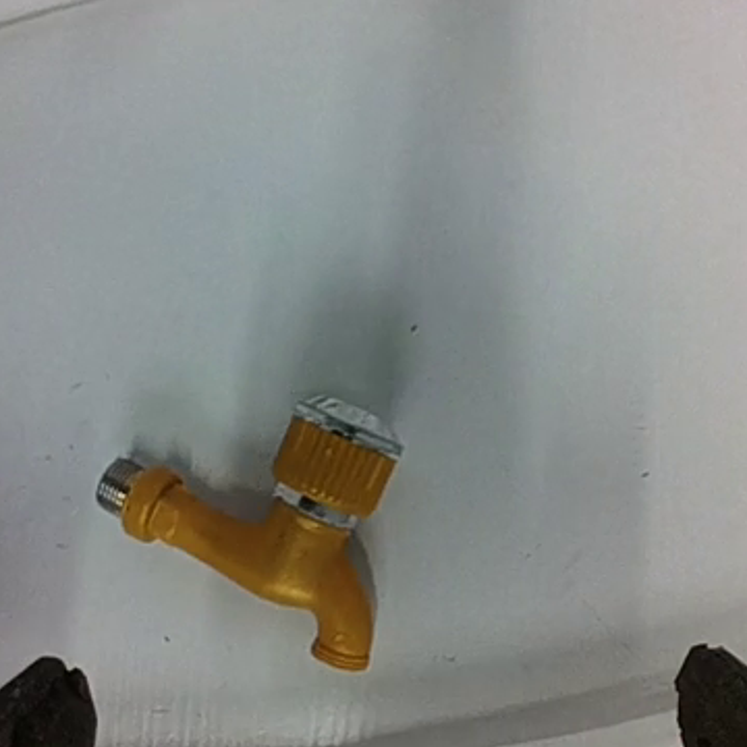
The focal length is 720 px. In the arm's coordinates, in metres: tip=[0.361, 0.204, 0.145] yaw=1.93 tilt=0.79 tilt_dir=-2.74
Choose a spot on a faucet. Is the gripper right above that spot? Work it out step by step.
Faucet: pixel (337, 457)
Going straight down, the gripper lands at: (405, 631)
Offset right in the image ≈ -0.020 m
Offset up in the image ≈ 0.057 m
Image right, in the arm's axes = (cos(yaw), sin(yaw)) = (cos(1.93), sin(1.93)) = (-0.352, 0.936)
Image up, in the arm's axes = (-sin(yaw), cos(yaw)) = (-0.936, -0.352)
Move = offset right · image right + offset up · image up = -0.020 · (-0.352, 0.936) + 0.057 · (-0.936, -0.352) = (-0.046, -0.039) m
New position = tip + move = (0.361, 0.204) + (-0.046, -0.039) = (0.315, 0.165) m
Length of the move = √((-0.046)² + (-0.039)²) = 0.060 m
Lined up (within 0.02 m)? 0.060 ≥ 0.02, so no
